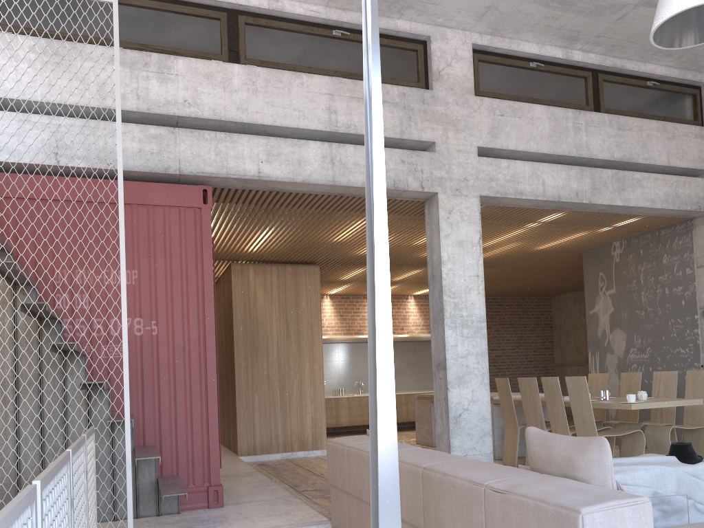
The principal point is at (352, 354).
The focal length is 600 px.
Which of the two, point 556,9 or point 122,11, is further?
point 556,9

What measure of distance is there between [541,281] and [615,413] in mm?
4696

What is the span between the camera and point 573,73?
739cm

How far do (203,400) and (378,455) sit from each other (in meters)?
3.96

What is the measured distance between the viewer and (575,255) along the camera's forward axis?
10.6 metres

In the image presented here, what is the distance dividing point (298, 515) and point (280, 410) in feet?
15.4

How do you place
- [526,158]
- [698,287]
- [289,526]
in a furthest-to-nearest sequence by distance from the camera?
1. [698,287]
2. [526,158]
3. [289,526]

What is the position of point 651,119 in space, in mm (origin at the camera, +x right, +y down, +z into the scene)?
(3809, -2988, 7670)

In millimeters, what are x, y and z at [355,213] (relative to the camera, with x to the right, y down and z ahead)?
(46, -1709, 7290)

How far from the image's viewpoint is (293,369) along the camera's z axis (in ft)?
32.6

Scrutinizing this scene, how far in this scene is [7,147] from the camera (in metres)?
5.18

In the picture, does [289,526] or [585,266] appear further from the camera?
[585,266]

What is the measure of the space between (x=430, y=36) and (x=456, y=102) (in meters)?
0.77

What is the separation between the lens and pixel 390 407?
212cm

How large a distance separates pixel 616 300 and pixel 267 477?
20.4ft

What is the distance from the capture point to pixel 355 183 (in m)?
6.25

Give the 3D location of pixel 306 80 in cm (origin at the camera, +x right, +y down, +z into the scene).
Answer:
(-46, -279, 613)

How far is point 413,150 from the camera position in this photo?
268 inches

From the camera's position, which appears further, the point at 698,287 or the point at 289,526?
the point at 698,287

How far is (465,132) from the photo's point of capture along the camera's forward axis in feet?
22.1

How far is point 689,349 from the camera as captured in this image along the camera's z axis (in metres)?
8.40

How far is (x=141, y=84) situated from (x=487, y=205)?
3.97 m

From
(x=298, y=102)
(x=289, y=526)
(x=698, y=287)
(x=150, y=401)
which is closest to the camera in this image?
(x=289, y=526)
